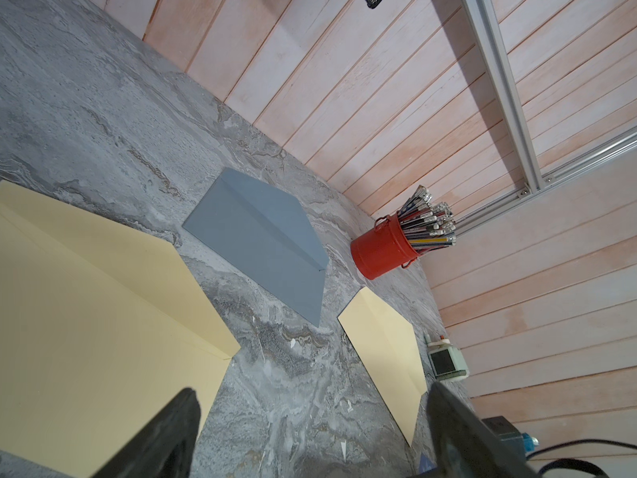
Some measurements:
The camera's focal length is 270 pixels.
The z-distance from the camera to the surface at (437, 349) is 59.7 cm.
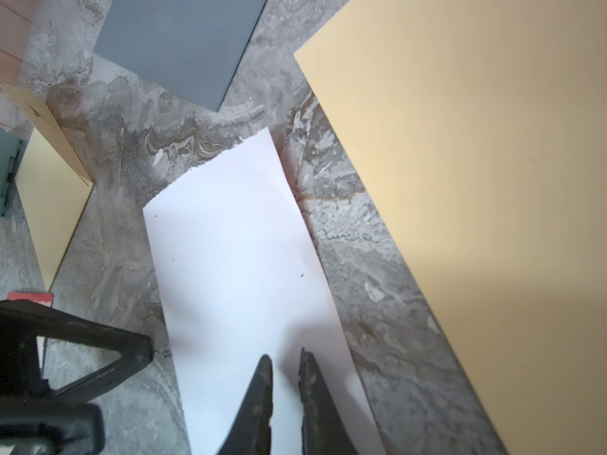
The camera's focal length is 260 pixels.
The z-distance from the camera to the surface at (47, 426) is 7.6 cm.
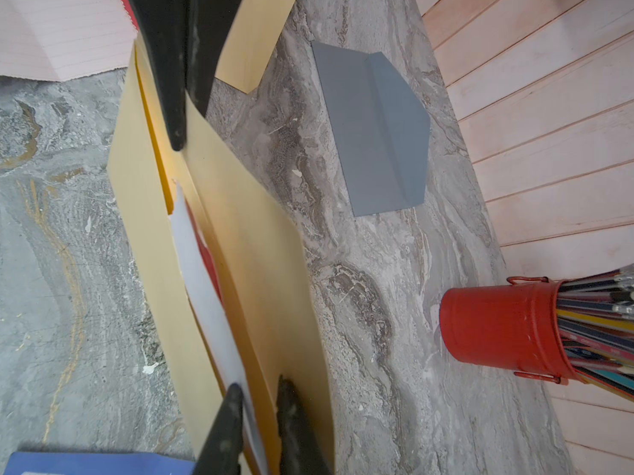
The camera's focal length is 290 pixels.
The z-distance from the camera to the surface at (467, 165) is 55.1 cm.
